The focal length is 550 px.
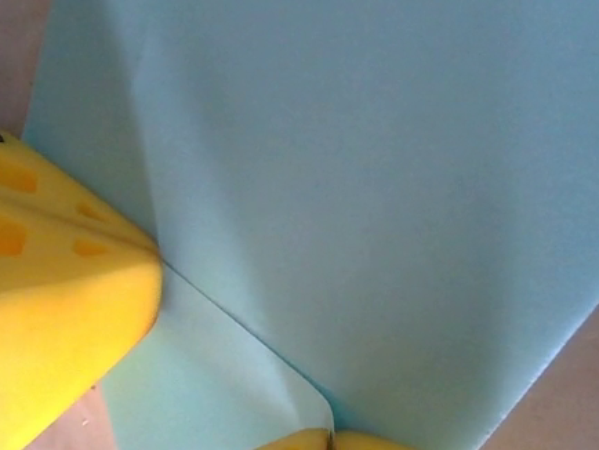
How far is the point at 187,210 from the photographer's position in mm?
94

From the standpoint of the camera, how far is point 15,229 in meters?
0.082

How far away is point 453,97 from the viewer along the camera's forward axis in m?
0.068

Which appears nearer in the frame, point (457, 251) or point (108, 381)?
point (457, 251)

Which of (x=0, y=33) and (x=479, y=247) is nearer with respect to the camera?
(x=479, y=247)

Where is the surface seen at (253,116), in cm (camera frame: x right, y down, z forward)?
(-0.7, -1.6, 8.3)

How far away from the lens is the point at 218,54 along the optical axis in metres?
0.084

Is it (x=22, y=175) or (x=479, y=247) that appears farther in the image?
(x=22, y=175)

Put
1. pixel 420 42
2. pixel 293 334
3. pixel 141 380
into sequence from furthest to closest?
pixel 141 380 → pixel 293 334 → pixel 420 42

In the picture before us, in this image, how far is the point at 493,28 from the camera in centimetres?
6.4

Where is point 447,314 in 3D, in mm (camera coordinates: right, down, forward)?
(21, 13, 75)

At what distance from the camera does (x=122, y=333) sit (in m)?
0.092

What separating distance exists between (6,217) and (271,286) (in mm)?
40

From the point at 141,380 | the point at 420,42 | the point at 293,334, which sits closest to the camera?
the point at 420,42

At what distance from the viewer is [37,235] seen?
82 millimetres

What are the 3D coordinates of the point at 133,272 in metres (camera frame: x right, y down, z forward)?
(-0.027, 0.008, 0.089)

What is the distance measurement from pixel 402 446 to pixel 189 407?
0.145 ft

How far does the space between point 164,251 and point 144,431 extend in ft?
0.138

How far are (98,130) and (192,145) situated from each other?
2.1 cm

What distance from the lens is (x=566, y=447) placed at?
71 millimetres

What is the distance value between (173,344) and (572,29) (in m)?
0.083

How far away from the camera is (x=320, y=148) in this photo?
7.9cm

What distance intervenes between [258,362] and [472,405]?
3.7 cm
